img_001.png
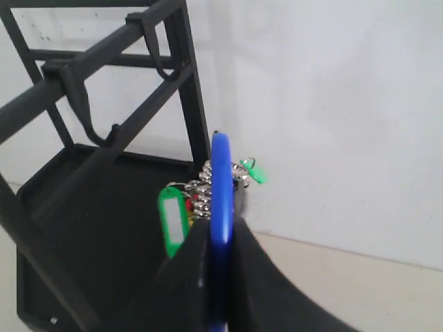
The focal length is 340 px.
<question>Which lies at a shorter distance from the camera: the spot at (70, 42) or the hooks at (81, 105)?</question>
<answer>The hooks at (81, 105).</answer>
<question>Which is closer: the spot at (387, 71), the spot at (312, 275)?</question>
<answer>The spot at (387, 71).</answer>
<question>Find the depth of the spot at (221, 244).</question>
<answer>3.8 inches.</answer>
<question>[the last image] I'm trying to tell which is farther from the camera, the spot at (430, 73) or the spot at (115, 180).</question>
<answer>The spot at (115, 180).</answer>
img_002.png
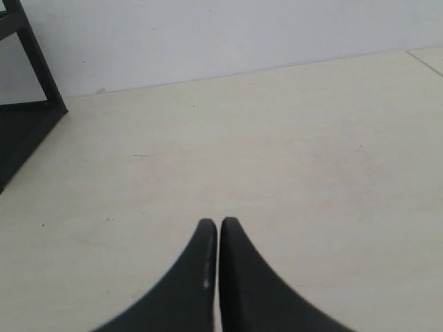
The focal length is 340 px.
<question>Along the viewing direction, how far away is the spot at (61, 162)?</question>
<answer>19.7 inches.</answer>
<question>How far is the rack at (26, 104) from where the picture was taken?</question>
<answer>24.8 inches.</answer>
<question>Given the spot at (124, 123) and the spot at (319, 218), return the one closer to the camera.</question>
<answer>The spot at (319, 218).</answer>
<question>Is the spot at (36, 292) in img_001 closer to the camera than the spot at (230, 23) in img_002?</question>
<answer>Yes.</answer>
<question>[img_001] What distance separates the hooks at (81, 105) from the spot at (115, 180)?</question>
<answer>10.2 inches.</answer>
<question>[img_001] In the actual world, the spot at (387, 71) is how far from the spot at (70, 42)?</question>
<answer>14.9 inches.</answer>
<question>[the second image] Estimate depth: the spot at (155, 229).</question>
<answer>14.5 inches.</answer>
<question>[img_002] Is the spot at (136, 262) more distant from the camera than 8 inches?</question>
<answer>Yes.</answer>
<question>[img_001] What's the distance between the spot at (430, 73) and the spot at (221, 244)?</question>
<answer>12.4 inches.</answer>
